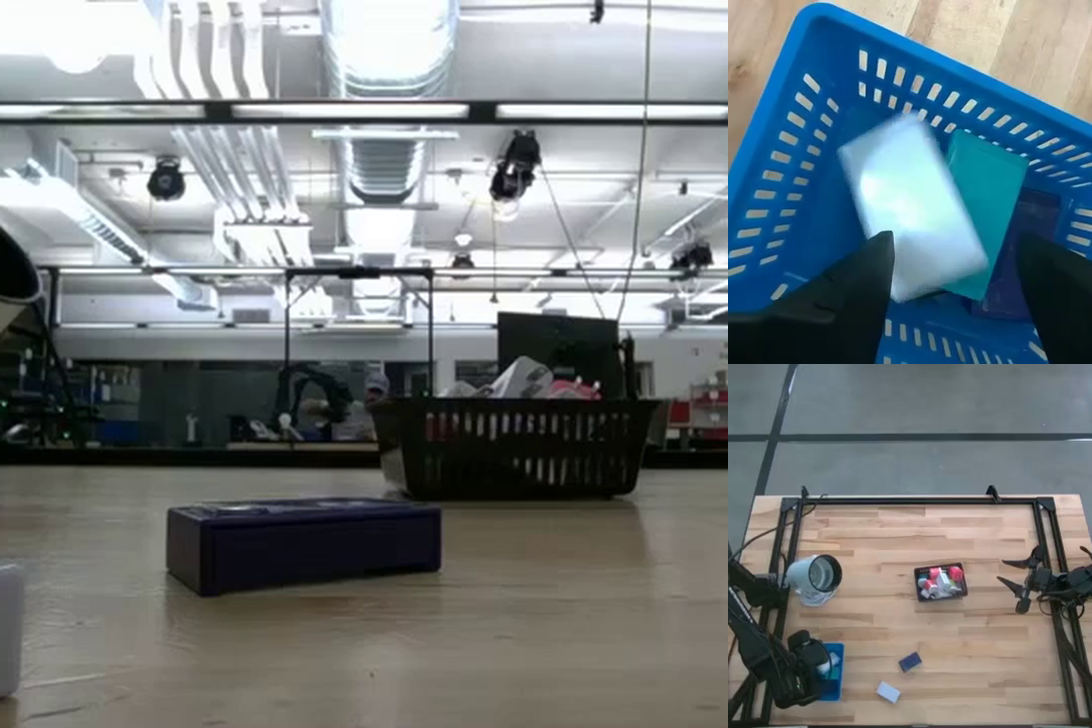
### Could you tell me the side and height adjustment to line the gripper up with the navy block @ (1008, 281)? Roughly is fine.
Right: 3 cm, down: 4 cm

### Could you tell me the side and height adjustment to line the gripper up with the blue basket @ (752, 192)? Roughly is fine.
Left: 7 cm, up: 2 cm

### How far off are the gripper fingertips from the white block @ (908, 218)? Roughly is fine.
2 cm

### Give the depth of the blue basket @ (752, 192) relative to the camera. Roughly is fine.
10 cm

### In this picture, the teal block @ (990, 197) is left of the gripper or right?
Right

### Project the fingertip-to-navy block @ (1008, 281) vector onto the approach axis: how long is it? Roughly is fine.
3 cm

